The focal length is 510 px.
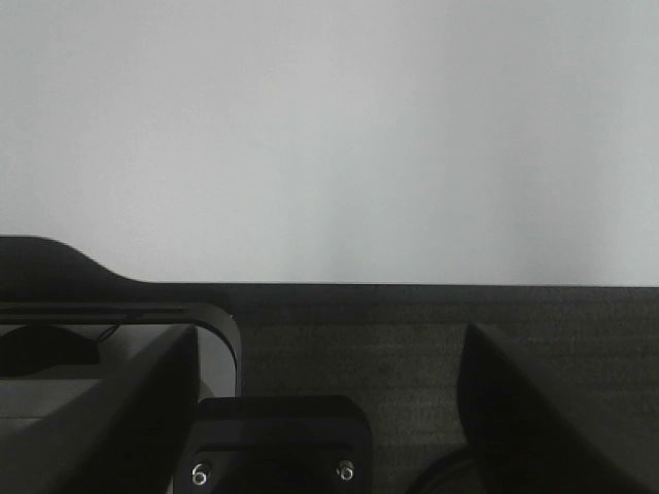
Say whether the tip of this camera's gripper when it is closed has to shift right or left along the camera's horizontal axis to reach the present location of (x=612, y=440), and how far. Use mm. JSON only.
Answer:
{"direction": "right", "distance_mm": 40}

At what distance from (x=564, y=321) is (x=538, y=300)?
0.02m

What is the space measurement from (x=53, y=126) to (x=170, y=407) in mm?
213

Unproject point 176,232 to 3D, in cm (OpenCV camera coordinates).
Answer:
(-7.9, 0.2, 26.8)

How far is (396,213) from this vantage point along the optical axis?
274 millimetres

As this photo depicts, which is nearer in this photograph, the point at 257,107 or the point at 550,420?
the point at 550,420

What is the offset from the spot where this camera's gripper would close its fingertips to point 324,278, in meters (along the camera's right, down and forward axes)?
(-0.003, -0.005, 0.154)

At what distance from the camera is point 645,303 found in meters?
0.29

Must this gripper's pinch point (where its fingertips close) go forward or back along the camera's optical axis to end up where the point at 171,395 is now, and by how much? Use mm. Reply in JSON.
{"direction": "back", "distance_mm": 21}

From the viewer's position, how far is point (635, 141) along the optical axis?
0.28 meters

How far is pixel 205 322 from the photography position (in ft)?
0.83

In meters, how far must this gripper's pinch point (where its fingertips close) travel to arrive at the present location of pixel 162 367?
0.04

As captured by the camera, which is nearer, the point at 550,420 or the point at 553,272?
the point at 550,420

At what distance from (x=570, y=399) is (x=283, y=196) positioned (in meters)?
0.20

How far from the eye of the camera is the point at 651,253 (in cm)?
28.6

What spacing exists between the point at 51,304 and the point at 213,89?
5.40 inches

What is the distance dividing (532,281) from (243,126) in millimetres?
176

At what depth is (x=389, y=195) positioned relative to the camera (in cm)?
27.4

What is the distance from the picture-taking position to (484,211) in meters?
0.28

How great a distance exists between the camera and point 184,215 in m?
0.27

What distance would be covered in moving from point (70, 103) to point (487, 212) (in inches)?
8.76

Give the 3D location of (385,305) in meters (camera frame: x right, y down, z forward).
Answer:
(0.030, 0.041, 0.277)

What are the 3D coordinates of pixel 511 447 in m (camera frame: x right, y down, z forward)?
(0.033, 0.039, 0.094)

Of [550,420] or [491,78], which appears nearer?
[550,420]

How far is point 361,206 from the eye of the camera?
0.27 meters
